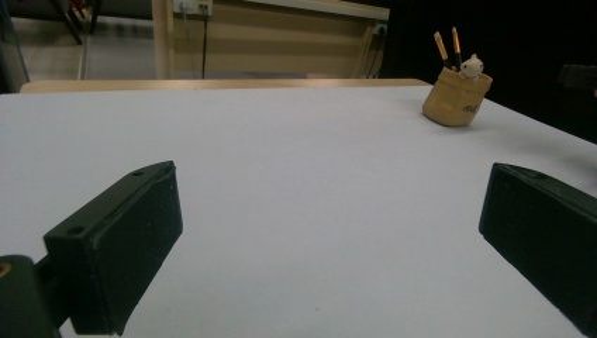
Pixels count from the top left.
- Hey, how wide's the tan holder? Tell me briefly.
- 7.6 cm wide.
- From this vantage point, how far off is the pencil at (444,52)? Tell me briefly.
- Roughly 45.7 cm.
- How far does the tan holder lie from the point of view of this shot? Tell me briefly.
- About 44.8 cm from the camera.
